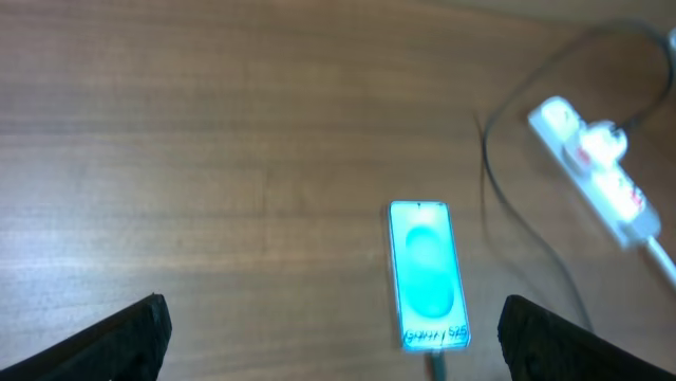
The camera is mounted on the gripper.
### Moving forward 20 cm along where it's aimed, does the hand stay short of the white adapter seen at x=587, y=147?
Yes

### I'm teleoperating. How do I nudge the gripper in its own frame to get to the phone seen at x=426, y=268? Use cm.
9.0 cm to the right / 15.3 cm down / 21.1 cm forward

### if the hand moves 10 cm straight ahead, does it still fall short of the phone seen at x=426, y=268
Yes

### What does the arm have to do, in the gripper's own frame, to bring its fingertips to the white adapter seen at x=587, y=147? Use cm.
30.1 cm to the right / 6.1 cm down / 32.2 cm forward

